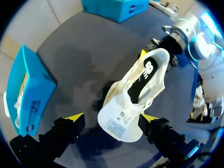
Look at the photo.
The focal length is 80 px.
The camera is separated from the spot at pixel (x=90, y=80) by 10.1 inches.
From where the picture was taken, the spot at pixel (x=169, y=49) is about 7.2 inches away.
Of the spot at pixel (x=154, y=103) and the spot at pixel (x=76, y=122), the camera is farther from the spot at pixel (x=154, y=103).
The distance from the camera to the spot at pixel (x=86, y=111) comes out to 9.5 inches.
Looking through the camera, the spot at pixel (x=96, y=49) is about 10.9 inches away.
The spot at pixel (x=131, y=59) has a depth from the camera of 10.9 inches.
